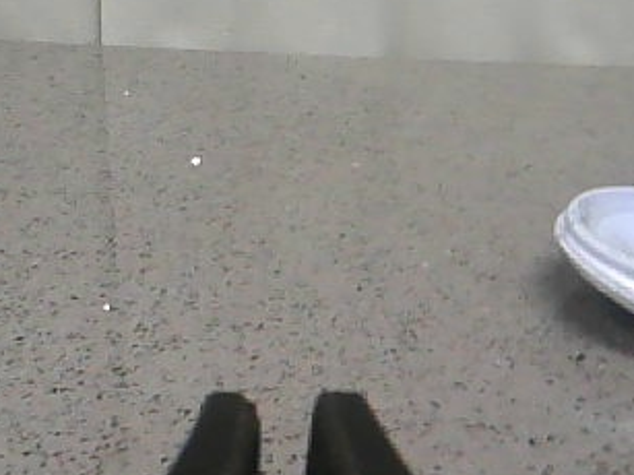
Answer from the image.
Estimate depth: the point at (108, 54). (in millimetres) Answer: Depth: 609 mm.
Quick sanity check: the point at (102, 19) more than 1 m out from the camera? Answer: no
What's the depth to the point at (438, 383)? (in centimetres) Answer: 30.3 cm or so.
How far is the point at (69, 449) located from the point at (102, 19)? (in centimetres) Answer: About 39.3 cm.
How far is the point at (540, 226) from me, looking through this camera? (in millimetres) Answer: Approximately 409 mm.
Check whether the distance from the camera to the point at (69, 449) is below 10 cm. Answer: no
